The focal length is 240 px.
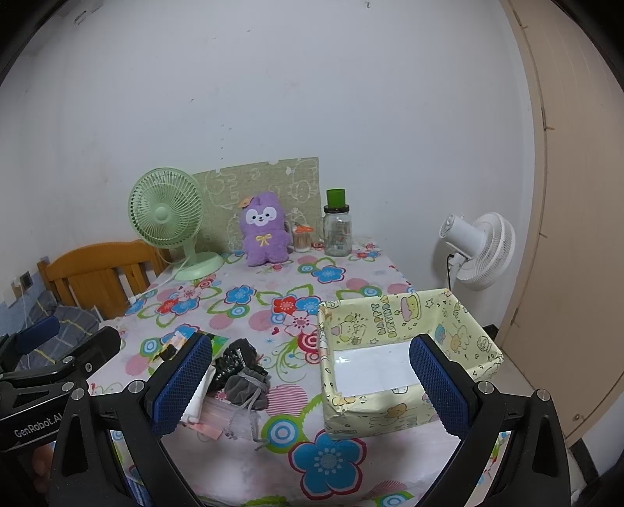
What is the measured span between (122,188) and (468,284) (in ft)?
4.237

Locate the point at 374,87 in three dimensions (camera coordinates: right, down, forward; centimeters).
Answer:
(21.4, -59.5, 60.8)

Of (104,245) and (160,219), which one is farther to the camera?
(104,245)

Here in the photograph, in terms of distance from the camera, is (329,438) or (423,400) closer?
(423,400)

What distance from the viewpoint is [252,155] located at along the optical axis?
2.249 feet

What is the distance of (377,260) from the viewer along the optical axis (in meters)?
0.650

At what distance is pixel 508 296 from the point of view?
1015mm

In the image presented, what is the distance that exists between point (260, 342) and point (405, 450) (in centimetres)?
29.0

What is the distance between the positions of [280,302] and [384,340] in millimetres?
244

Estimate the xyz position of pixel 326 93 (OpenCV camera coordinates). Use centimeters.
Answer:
(5.1, -54.9, 61.5)

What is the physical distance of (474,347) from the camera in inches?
9.15

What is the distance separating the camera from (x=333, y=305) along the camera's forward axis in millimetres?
316

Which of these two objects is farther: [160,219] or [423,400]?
[160,219]

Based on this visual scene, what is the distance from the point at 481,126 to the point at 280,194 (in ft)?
2.821

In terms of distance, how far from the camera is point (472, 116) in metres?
0.643

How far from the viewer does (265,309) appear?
0.489 meters

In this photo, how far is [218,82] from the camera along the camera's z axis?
0.560m
